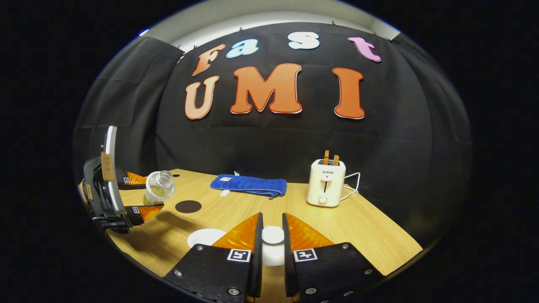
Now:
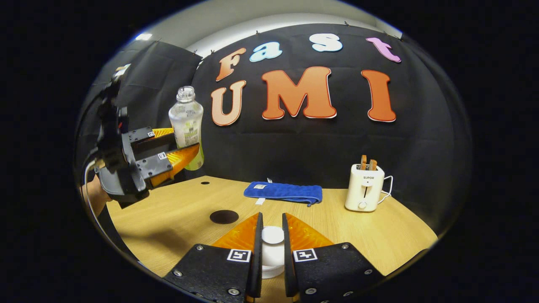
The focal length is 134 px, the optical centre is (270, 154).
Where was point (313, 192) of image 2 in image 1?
[276, 186]
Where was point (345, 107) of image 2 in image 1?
[312, 103]
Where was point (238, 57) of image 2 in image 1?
[217, 52]
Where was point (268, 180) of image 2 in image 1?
[235, 173]
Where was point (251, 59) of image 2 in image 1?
[227, 55]
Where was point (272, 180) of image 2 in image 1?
[239, 173]
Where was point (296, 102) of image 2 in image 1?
[263, 97]
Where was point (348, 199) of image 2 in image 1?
[309, 193]
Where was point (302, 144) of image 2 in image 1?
[266, 138]
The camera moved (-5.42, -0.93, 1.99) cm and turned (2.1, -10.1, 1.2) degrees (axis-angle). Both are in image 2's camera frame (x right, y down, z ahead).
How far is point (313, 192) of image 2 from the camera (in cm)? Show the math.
Same point in image 1: (276, 186)
Lens distortion: too large to triangulate
Depth ~ 50.4 cm
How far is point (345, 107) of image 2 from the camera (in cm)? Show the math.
Same point in image 1: (312, 103)
Lens distortion: too large to triangulate
Depth ~ 46.4 cm
